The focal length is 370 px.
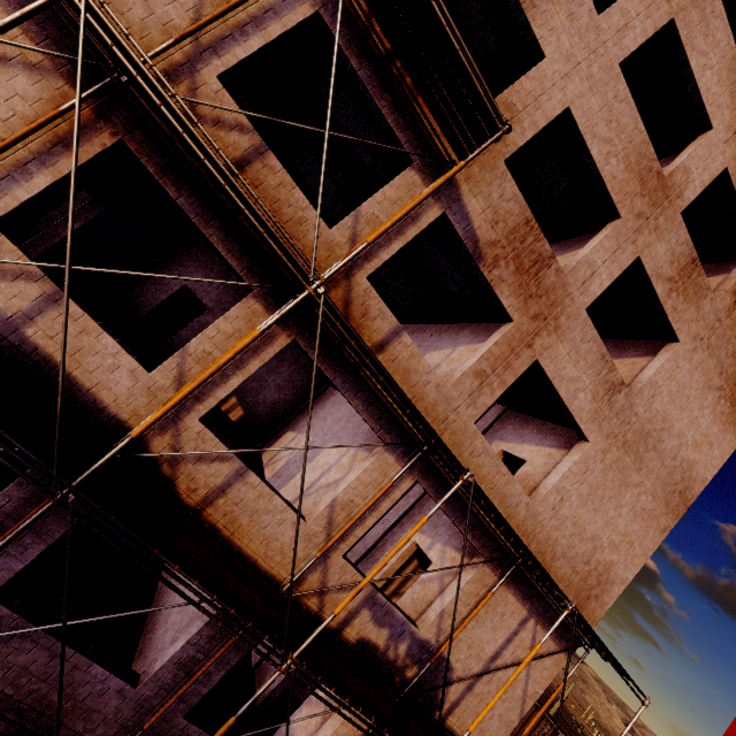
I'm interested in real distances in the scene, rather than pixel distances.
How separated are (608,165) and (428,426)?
7995 millimetres

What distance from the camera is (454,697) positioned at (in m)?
8.94

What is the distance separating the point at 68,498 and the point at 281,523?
11.8 ft

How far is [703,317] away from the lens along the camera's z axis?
10414 millimetres

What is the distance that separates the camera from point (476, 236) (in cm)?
780

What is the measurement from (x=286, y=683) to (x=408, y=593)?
176 inches

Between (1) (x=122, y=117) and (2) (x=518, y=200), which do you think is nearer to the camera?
(1) (x=122, y=117)

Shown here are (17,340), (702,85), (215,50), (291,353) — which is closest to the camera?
(17,340)

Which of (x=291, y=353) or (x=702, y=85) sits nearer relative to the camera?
(x=702, y=85)

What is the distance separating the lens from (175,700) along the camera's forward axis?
21.4 feet

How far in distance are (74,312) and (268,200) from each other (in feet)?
11.6

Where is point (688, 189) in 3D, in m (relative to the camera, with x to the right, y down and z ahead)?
(8.43, -4.71, 9.69)

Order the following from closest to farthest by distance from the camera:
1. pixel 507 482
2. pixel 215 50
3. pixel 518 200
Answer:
pixel 215 50 → pixel 518 200 → pixel 507 482

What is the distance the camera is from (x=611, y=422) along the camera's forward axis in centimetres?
967

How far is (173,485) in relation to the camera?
21.0ft

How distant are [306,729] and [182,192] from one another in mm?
11909

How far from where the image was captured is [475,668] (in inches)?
356

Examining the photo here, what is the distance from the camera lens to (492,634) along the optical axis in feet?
29.9

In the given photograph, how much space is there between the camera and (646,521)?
1055 centimetres

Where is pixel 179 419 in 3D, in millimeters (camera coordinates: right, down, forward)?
(-3229, 879, 6320)

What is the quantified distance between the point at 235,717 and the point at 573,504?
8515mm

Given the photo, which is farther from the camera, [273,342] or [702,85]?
[702,85]

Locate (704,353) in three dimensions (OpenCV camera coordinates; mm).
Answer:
(9676, -414, 10586)
